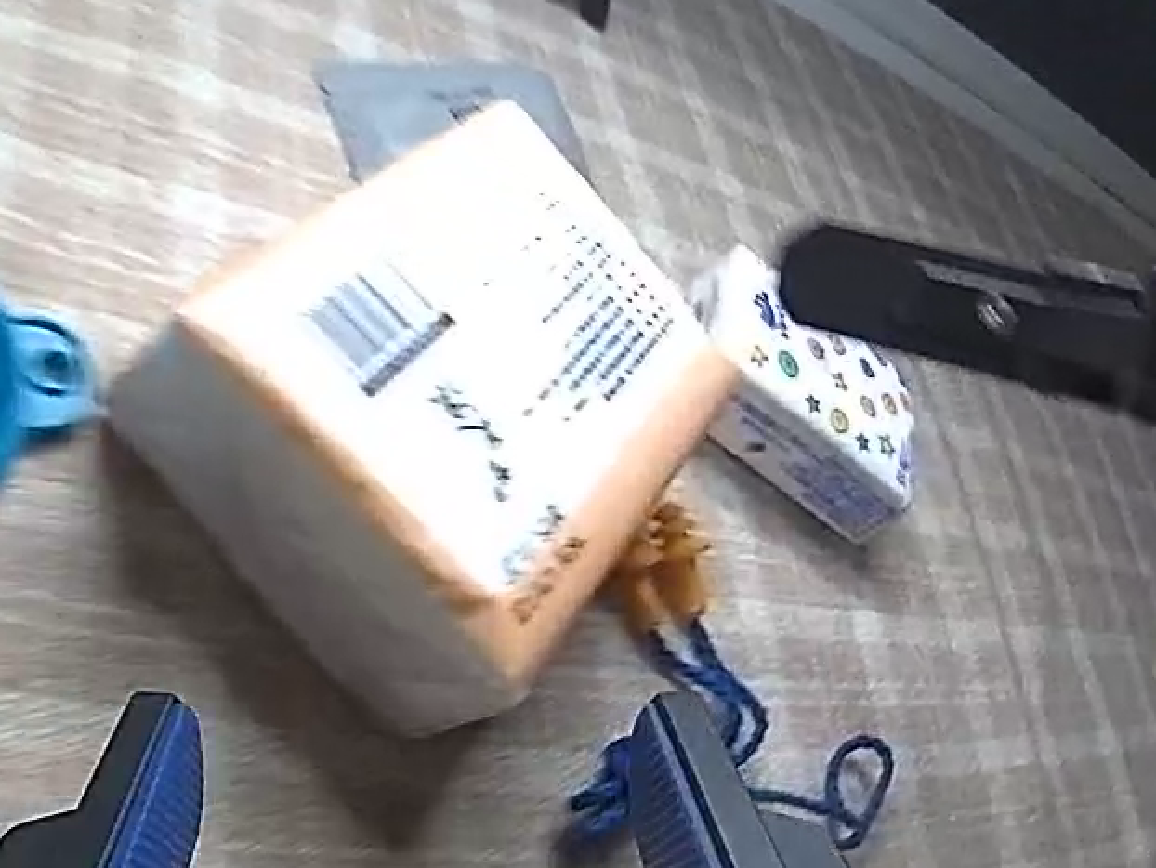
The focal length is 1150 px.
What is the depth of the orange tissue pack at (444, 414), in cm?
19.5
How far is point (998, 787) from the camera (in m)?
0.296
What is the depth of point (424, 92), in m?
0.300
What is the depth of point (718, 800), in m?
0.097
